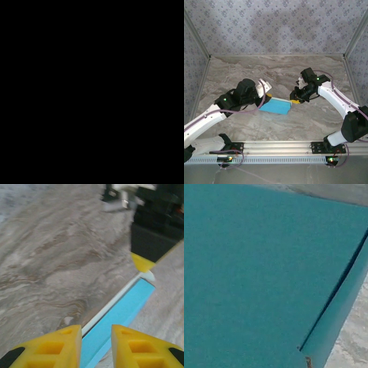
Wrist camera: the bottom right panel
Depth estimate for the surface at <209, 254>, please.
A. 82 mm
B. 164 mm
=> B.
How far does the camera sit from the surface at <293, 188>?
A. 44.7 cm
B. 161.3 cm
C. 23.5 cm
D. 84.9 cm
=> C.
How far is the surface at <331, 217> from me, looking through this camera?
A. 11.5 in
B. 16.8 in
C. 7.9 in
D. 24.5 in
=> C.
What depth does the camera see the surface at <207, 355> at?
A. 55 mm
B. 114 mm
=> B.
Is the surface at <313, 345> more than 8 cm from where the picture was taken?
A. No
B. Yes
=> B.
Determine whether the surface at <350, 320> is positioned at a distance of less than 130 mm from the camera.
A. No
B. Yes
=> A.
